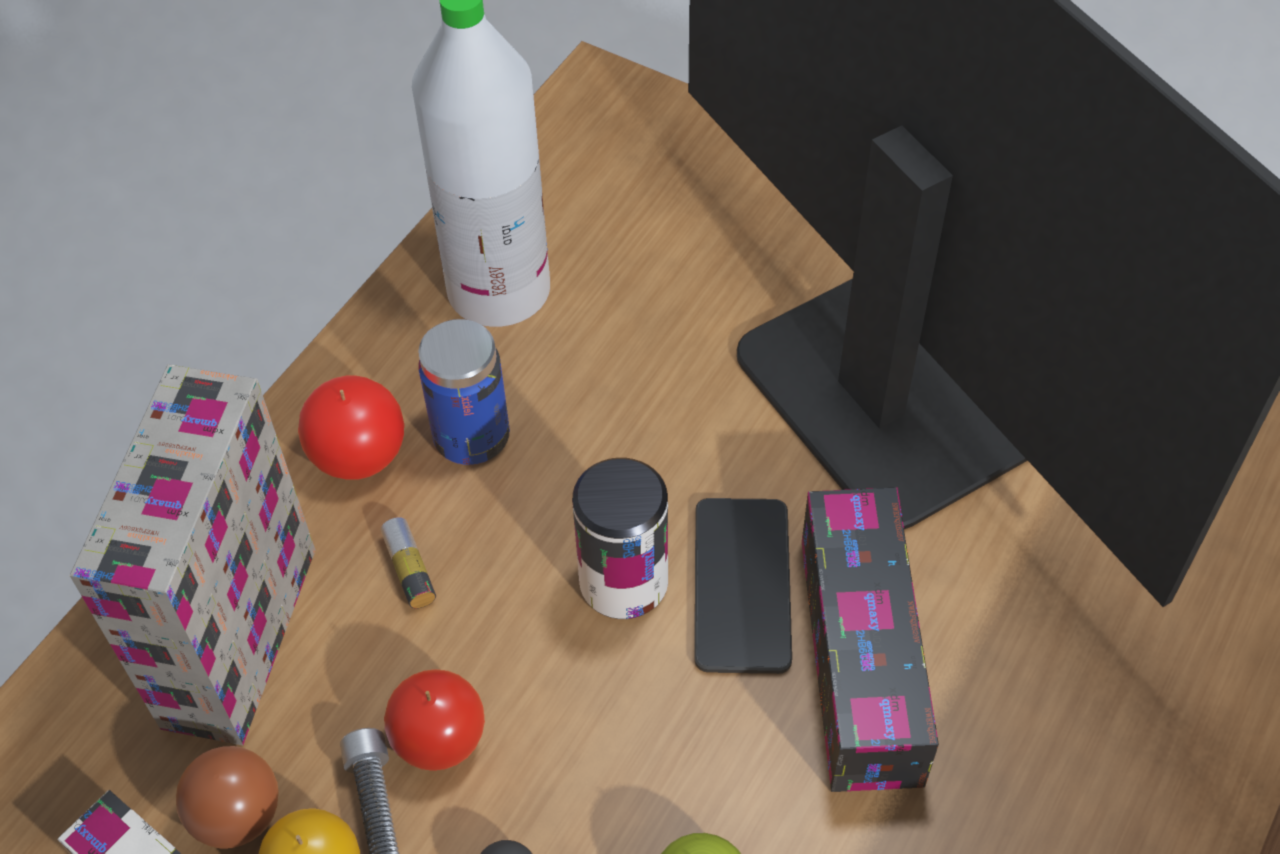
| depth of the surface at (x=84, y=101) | 242 centimeters |
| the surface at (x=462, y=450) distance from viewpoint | 127 centimeters |
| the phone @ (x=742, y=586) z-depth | 122 centimeters |
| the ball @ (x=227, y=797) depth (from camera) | 107 centimeters |
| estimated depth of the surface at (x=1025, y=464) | 129 centimeters |
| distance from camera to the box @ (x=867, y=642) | 112 centimeters |
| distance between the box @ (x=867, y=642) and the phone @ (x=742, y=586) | 13 centimeters |
